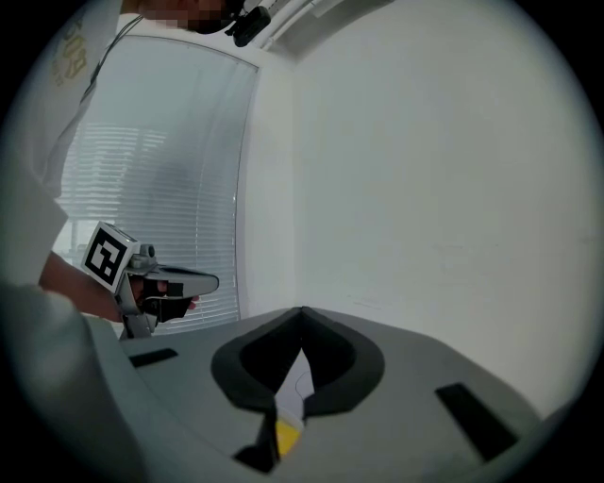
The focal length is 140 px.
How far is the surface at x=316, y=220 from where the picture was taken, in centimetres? Roughly 60.7 centimetres.
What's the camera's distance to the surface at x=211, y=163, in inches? It's roughly 19.3 inches from the lens.
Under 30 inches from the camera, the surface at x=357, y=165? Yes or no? Yes
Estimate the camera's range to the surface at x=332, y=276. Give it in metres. Depth: 0.541 metres.
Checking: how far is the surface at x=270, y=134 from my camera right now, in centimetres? About 65.6 centimetres.
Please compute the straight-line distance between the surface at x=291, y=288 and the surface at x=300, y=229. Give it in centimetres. Looks like 30.2 centimetres.
